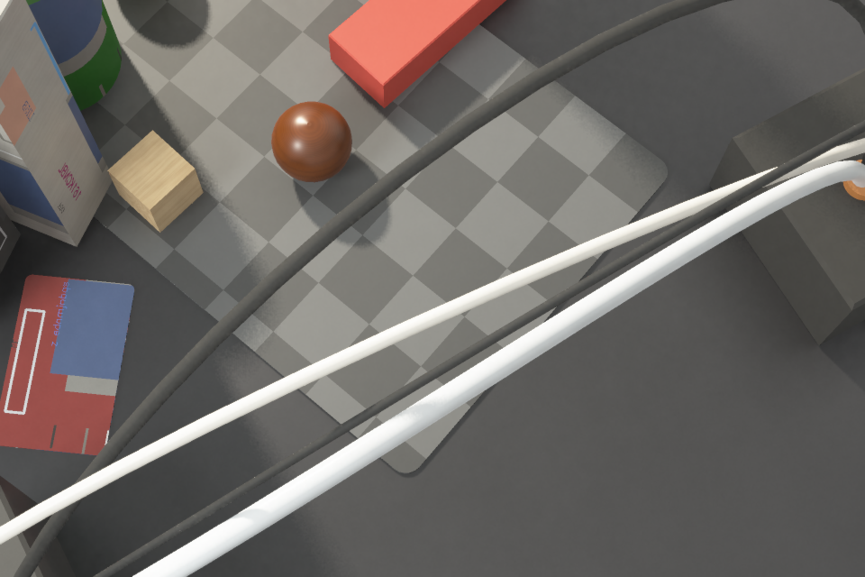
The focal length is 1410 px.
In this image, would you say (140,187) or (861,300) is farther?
(140,187)

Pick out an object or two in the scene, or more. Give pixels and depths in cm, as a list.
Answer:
- block (156, 180): 67.7 cm

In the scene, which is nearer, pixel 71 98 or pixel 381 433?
pixel 381 433

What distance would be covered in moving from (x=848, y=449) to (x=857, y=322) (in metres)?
0.062

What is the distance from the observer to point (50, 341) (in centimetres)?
68.1

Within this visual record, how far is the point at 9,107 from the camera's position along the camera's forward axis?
1.862ft

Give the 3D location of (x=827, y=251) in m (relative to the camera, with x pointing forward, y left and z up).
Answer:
(0.641, -0.180, 0.017)

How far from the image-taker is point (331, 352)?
2.233 feet

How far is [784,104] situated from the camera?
0.731m

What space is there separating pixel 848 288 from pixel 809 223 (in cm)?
3.5

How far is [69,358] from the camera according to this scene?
26.72 inches

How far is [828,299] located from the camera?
651mm

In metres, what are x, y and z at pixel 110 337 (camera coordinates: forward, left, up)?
(0.682, 0.156, -0.024)

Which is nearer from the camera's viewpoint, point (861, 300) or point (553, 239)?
point (861, 300)

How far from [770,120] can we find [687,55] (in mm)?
91

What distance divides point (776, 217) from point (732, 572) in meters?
0.166

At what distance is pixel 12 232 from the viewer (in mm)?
688

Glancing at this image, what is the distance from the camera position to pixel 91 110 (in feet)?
2.366
